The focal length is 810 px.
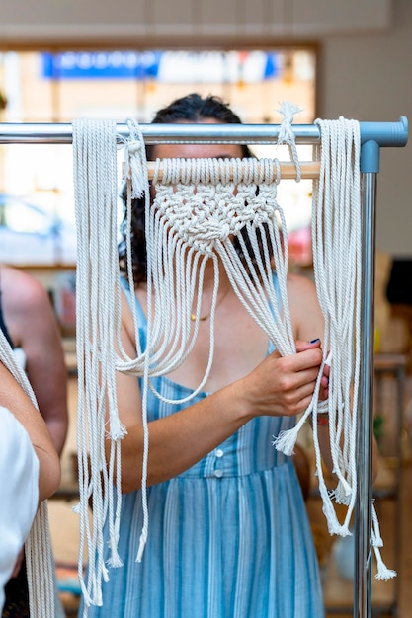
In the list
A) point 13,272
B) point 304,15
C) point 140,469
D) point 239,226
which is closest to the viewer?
point 239,226

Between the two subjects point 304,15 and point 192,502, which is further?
point 304,15

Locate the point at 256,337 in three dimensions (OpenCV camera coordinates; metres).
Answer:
(0.07, 0.04, 1.19)

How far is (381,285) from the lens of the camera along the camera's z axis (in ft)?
15.3

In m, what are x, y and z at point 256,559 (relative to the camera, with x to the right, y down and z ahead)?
(0.07, 0.36, 1.17)

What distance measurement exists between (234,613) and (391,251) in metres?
4.42

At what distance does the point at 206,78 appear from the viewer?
5223 millimetres

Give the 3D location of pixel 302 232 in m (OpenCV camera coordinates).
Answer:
(0.64, -0.51, 5.36)

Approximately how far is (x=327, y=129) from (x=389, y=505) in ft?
10.2

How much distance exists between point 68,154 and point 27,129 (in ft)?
14.9

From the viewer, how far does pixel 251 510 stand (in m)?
1.17

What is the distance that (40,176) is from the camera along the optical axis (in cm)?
545

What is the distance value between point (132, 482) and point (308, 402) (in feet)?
0.96

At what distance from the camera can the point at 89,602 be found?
88 centimetres

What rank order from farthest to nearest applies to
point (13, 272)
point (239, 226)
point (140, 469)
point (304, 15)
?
point (304, 15), point (13, 272), point (140, 469), point (239, 226)

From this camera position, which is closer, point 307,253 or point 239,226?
point 239,226

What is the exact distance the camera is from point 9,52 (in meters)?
5.26

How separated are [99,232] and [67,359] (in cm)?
190

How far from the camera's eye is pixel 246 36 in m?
5.01

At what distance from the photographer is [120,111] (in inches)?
214

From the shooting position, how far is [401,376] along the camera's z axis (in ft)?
8.52

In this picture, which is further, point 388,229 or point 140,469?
point 388,229

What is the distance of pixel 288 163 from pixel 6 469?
43cm
